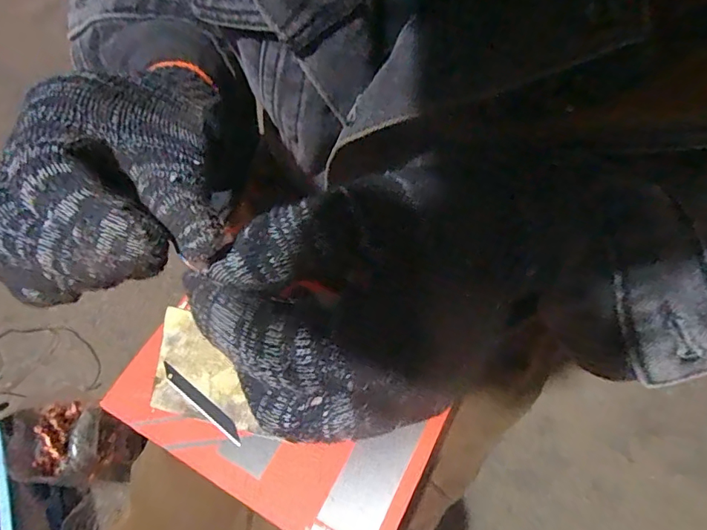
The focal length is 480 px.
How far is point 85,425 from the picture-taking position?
23.81 inches

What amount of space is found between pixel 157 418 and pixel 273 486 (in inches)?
3.60

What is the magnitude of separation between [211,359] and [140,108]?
203 millimetres

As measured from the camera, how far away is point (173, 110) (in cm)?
19.3

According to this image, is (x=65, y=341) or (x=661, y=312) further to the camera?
(x=65, y=341)

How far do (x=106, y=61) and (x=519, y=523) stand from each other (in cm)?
70.2

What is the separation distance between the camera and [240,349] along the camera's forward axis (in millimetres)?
143

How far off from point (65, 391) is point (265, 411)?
77.1 centimetres

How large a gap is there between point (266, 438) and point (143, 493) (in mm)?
120

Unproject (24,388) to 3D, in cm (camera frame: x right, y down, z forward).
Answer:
(-53.9, 20.2, 76.5)

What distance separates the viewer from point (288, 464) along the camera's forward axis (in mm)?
302

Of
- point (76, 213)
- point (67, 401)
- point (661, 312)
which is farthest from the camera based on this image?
point (67, 401)

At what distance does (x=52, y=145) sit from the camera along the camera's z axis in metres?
0.15

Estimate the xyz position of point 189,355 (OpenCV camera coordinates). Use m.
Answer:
(-0.118, 0.065, 0.341)

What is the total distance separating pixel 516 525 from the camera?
2.149 ft

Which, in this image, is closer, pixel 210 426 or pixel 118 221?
pixel 118 221

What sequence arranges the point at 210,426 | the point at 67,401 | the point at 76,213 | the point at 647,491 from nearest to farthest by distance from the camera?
the point at 76,213
the point at 210,426
the point at 647,491
the point at 67,401

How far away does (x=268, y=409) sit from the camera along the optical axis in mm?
150

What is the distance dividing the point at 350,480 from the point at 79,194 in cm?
22.7

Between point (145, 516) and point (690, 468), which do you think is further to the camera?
point (690, 468)

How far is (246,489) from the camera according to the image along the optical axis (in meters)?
0.29

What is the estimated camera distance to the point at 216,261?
0.16 m

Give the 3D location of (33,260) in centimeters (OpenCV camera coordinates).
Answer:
(-10.7, -0.2, 15.7)
